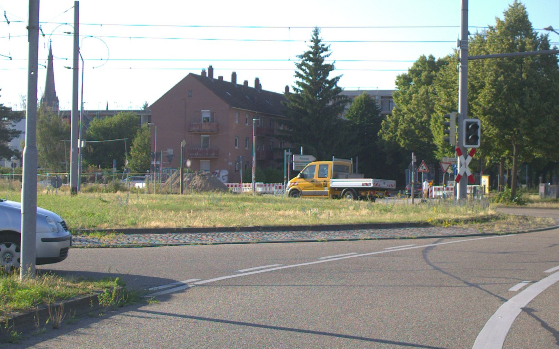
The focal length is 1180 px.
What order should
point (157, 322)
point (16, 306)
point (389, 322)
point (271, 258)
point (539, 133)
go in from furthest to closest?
point (539, 133)
point (271, 258)
point (389, 322)
point (157, 322)
point (16, 306)

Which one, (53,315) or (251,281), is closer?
(53,315)

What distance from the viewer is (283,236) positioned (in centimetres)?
2351

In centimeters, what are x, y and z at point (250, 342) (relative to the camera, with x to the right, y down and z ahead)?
(-25, 144, 1017)

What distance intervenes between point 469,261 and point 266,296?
22.7 feet

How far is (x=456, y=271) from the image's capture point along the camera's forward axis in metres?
17.7

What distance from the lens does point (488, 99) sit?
7031cm

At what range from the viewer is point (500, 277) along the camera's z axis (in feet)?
56.9

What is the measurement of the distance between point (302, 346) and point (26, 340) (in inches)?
91.2

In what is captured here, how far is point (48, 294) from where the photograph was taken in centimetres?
1129

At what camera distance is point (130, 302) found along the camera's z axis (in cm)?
1235

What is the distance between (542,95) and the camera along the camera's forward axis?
7051 centimetres

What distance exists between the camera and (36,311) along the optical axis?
34.3 feet

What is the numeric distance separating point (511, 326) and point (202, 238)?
35.9 feet

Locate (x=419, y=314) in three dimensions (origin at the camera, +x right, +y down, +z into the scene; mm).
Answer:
(1490, 1489, 12632)

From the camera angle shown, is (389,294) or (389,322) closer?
(389,322)

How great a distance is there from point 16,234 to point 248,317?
4.30 m

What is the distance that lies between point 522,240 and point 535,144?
44789mm

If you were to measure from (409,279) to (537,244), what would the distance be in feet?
30.5

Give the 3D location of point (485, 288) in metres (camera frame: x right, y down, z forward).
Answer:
(2.72, 1.50, 15.71)

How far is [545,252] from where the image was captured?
74.1 feet

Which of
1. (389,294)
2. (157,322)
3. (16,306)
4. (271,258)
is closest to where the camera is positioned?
(16,306)

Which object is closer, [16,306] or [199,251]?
[16,306]
